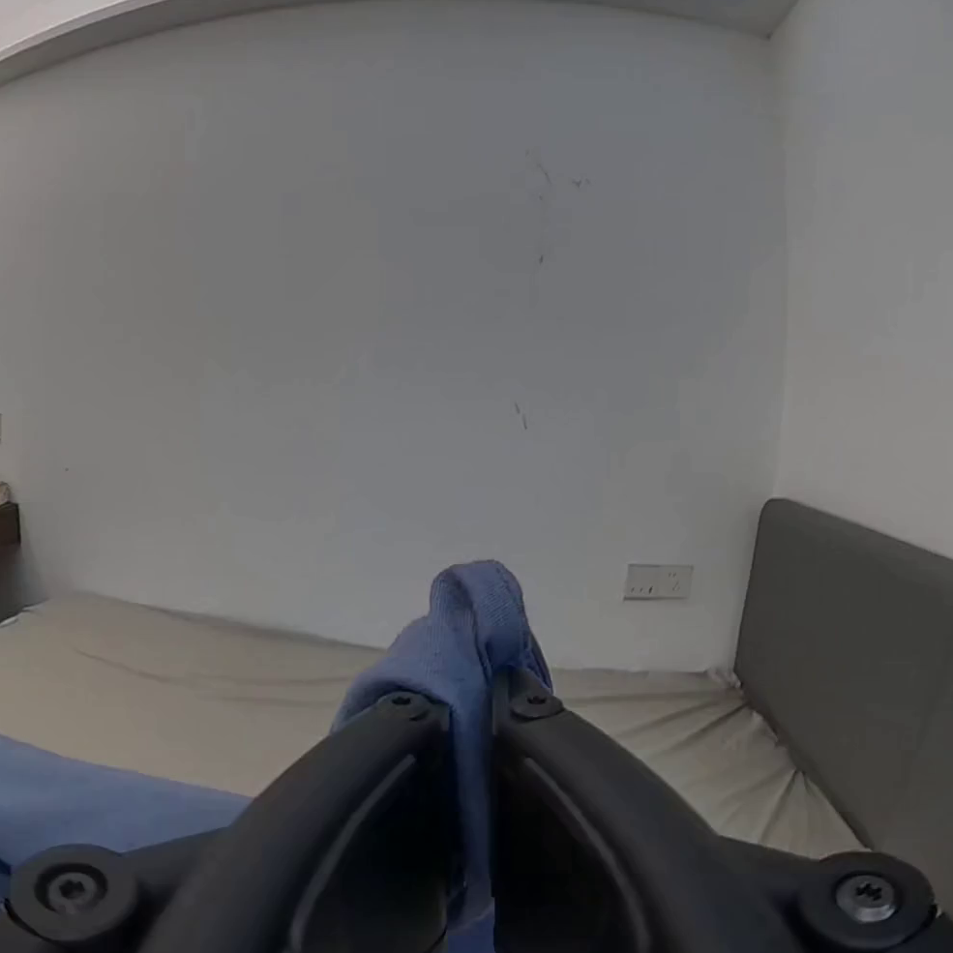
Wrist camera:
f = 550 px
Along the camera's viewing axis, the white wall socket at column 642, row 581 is 1.354 meters out.
